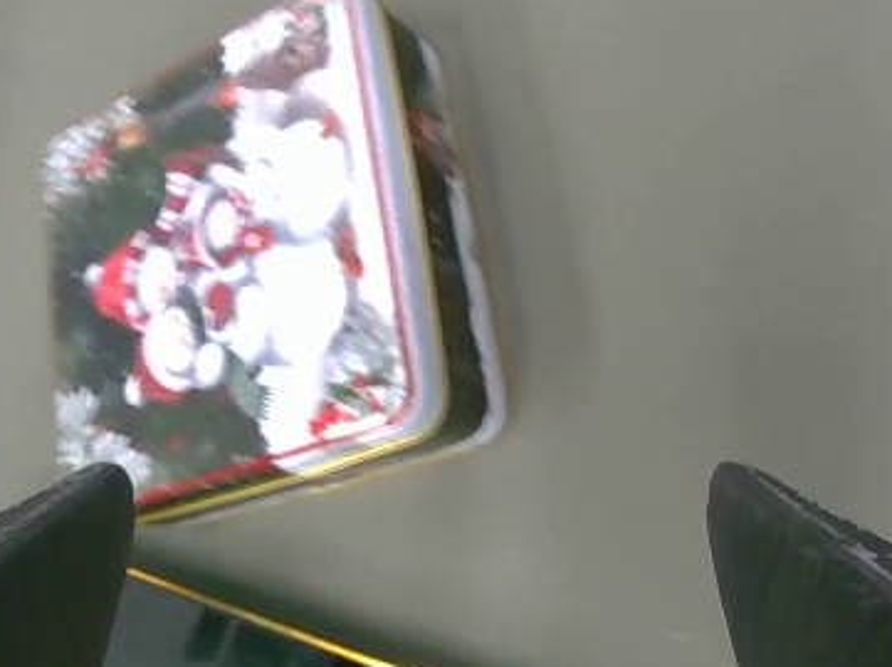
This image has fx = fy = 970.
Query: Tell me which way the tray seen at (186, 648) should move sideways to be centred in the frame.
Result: right
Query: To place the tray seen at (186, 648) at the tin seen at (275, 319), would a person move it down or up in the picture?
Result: up
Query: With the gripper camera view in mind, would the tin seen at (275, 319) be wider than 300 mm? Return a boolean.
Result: False
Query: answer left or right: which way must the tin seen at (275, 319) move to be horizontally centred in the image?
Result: right
